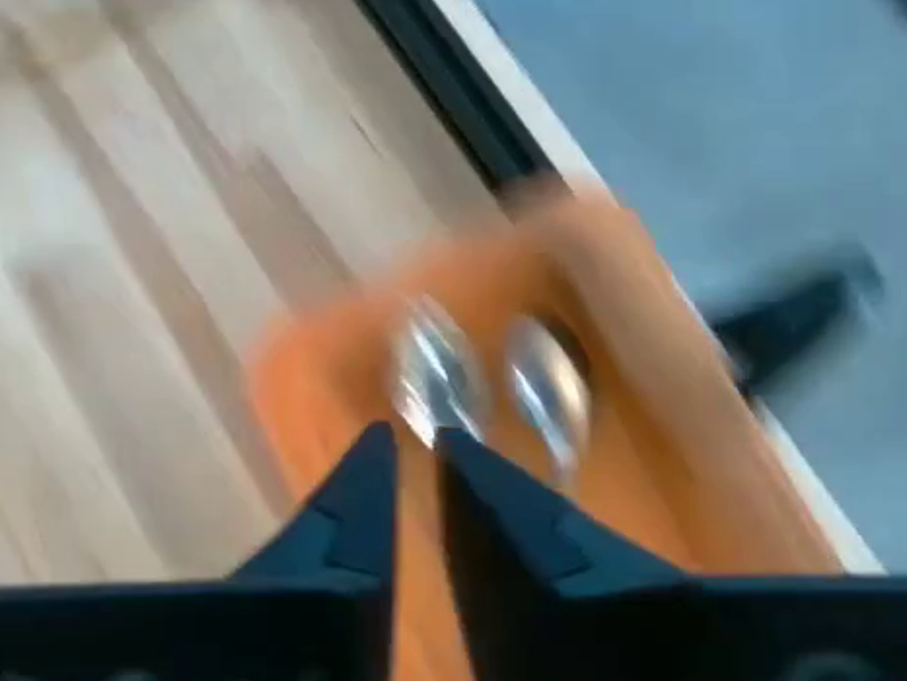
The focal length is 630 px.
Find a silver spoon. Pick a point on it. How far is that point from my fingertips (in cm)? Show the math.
Where the fingertips would meet: at (433, 447), depth ≈ 10.9 cm
Silver spoon: at (544, 372), depth ≈ 22.9 cm
Ahead = object depth - fingertip depth = 22.9 - 10.9 = 12.0 cm
Right of the fingertips ≈ 5.2 cm
Down from the fingertips ≈ -0.7 cm
Straight-line distance = √(ahead² + right² + down²) = √(12.0² + 5.2² + (-0.7)²) = 13.1 cm
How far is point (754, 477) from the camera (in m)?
0.193
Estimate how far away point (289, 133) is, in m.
0.267
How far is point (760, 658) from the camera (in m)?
0.036
